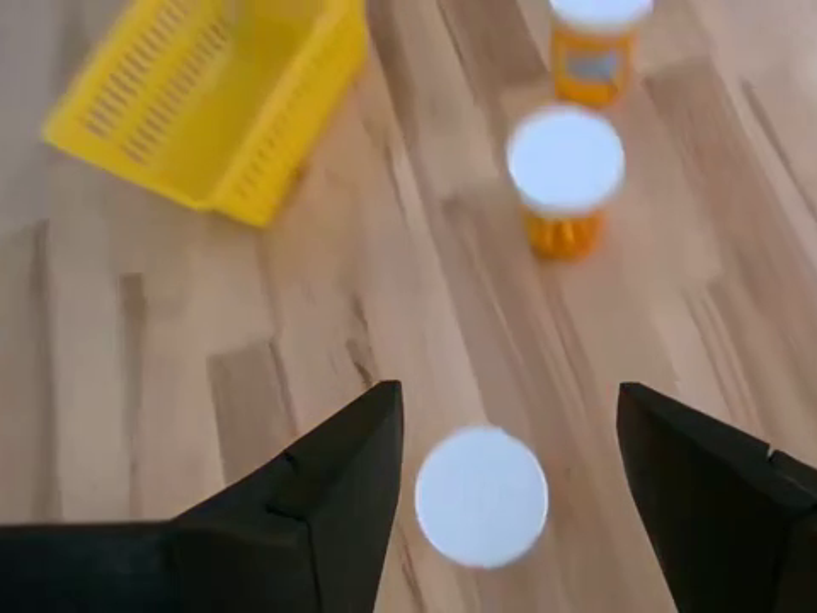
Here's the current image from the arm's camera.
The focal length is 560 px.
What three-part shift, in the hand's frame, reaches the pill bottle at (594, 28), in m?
0.04 meters right, 0.08 meters up and 0.16 meters forward to reach the pill bottle at (594, 28).
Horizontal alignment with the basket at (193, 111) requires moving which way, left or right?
It's left for the basket.
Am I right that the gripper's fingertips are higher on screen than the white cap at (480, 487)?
Yes.
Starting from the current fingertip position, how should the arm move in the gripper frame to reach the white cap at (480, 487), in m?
0.01 meters left, 0.06 meters down and 0.05 meters forward, gripper frame.
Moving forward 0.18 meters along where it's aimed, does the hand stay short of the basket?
yes
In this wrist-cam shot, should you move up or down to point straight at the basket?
Move the hand up.
